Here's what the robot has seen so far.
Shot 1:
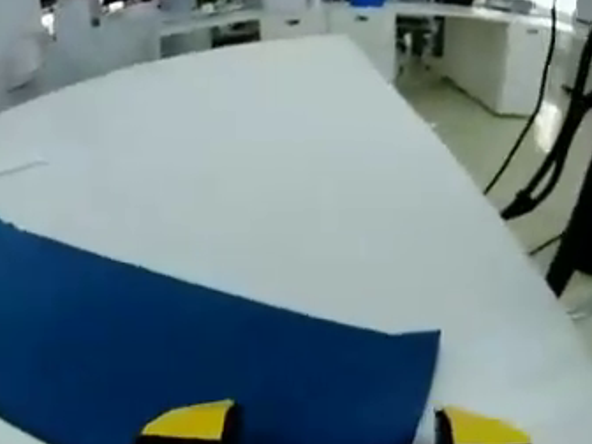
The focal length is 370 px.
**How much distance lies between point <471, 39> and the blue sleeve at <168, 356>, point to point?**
~3156 millimeters

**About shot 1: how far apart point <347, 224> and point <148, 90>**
~484 millimeters

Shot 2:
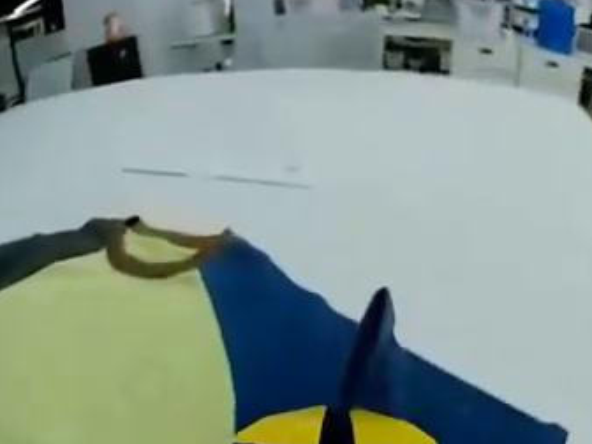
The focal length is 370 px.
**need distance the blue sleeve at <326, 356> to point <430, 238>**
~142 millimeters

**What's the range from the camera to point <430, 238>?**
~293 millimeters

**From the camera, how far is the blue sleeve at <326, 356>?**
~208 millimeters

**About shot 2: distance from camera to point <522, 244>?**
~272 millimeters

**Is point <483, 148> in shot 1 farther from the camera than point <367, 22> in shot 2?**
yes

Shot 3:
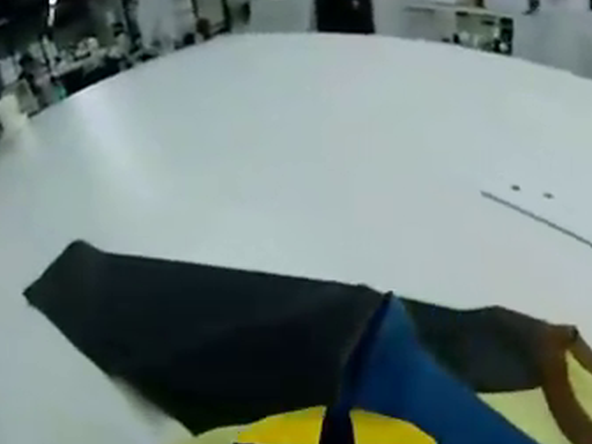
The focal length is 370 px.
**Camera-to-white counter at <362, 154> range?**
~409 millimeters

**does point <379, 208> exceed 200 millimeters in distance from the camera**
yes

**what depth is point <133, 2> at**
~4129 millimeters

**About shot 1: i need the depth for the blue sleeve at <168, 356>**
~161 millimeters

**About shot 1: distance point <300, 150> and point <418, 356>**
~211 millimeters

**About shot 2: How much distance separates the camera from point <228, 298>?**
~255 millimeters

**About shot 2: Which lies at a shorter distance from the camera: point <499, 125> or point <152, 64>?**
point <499, 125>

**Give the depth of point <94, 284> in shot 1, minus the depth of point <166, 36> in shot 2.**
-2554 millimeters

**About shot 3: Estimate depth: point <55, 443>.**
~185 millimeters

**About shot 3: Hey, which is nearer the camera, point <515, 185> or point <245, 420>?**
point <245, 420>

